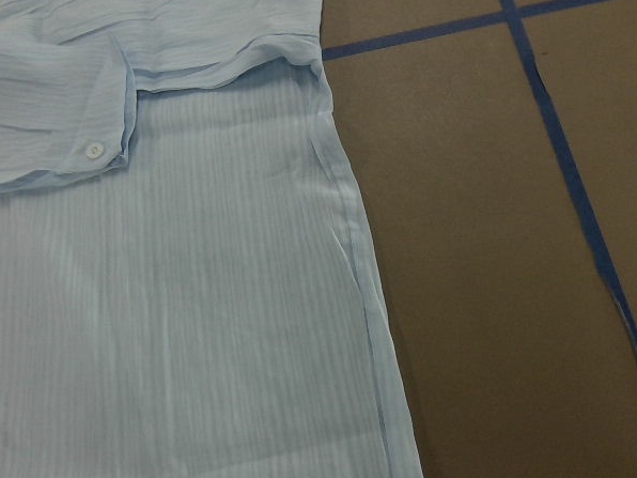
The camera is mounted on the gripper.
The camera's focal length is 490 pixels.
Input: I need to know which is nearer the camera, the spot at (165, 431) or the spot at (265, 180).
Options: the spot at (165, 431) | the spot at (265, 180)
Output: the spot at (165, 431)
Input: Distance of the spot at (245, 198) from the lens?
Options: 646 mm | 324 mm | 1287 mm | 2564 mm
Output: 324 mm
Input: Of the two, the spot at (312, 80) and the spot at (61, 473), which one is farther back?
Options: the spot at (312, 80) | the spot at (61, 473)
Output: the spot at (312, 80)
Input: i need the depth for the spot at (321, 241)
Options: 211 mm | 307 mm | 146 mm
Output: 307 mm
